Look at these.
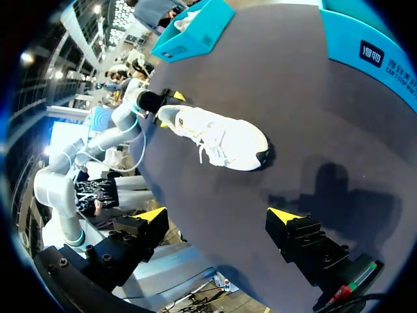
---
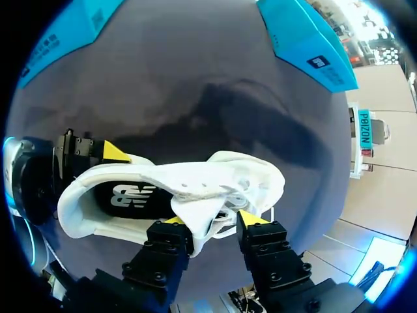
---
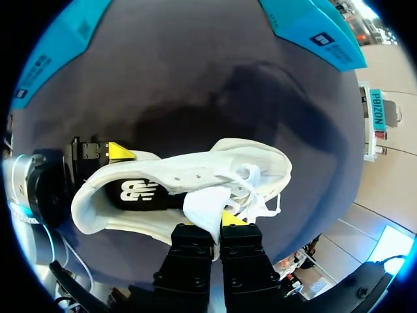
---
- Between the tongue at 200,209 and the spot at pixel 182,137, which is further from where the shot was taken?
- The spot at pixel 182,137.
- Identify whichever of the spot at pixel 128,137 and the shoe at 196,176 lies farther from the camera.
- The spot at pixel 128,137.
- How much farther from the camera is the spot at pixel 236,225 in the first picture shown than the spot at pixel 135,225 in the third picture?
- 0.182 m.
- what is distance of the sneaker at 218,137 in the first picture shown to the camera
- 0.250 m.
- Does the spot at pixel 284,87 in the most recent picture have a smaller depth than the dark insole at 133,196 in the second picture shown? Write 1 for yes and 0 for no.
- 0
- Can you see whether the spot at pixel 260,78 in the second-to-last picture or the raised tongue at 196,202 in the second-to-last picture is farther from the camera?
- The spot at pixel 260,78 in the second-to-last picture.
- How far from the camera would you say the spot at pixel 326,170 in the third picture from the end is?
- 0.191 m.
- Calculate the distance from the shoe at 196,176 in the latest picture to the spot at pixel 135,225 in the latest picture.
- 0.095 m.
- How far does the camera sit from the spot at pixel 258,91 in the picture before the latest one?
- 0.230 m.
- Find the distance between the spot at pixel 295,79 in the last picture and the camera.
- 0.226 m.
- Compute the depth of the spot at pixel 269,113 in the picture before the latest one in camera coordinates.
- 0.243 m.
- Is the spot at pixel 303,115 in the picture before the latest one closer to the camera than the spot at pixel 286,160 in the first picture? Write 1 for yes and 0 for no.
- 0
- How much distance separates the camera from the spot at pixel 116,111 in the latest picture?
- 0.157 m.
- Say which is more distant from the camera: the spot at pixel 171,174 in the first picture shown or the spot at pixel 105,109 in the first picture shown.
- The spot at pixel 105,109 in the first picture shown.
